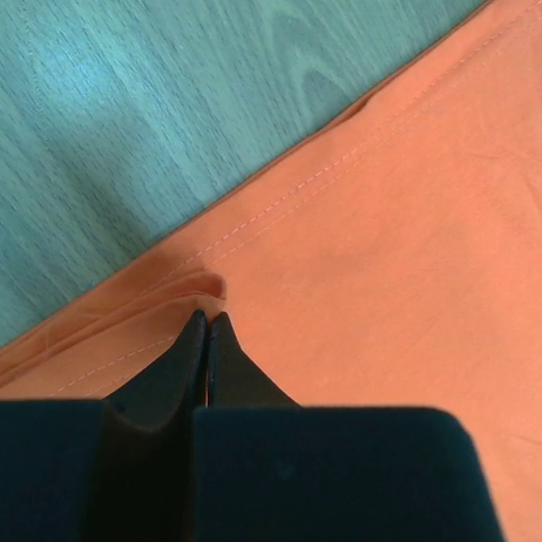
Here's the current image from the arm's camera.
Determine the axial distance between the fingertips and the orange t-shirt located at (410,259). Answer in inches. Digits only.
1.7

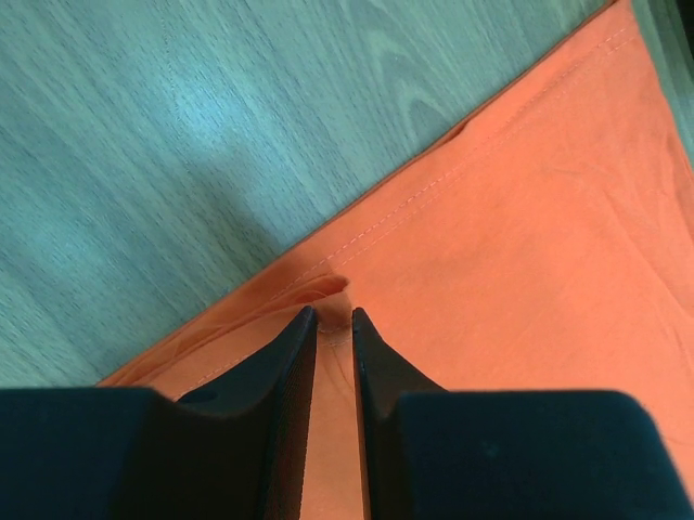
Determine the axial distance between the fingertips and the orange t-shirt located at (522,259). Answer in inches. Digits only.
2.0

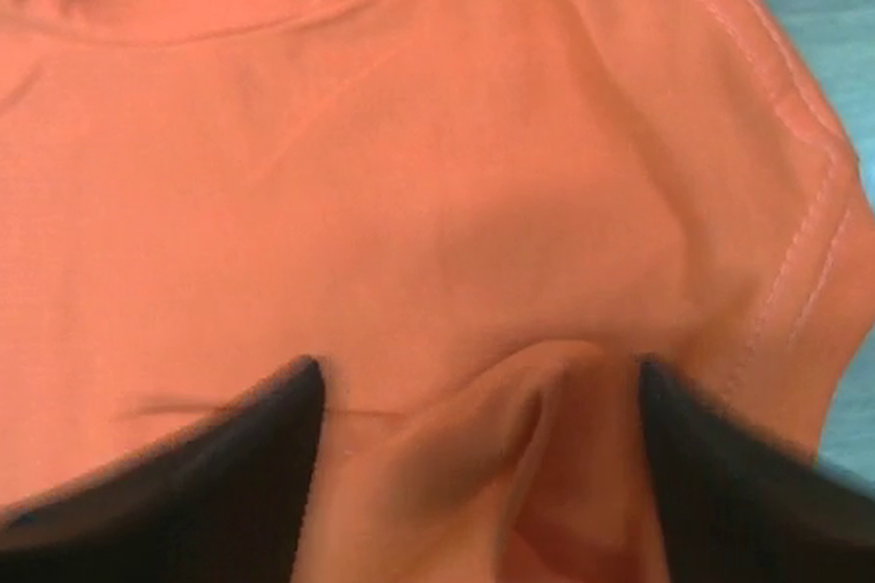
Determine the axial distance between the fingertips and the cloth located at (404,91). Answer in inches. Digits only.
3.3

